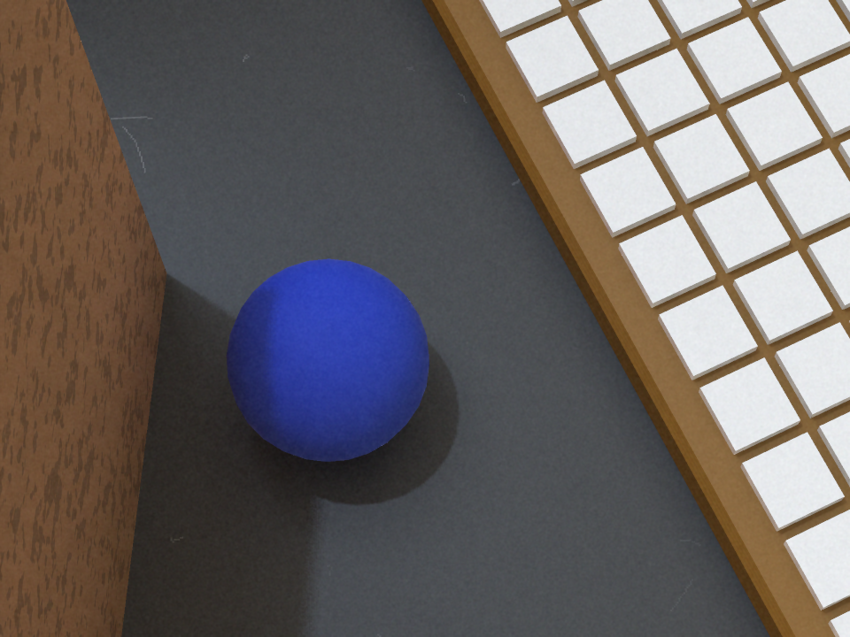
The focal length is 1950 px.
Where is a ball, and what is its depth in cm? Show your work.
Position in the image: (328, 360)
Edges: (256, 288), (399, 431)
Size in pixels = √((399 − 256)² + (431 − 288)²) = 202 px
True size ≈ 4.3 cm
Distance = focal length × true size ÷ size in pixels = 1950 × 4.3 ÷ 202 = 41.5 cm
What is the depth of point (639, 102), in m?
0.450
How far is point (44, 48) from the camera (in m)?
0.324
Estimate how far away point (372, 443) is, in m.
0.415
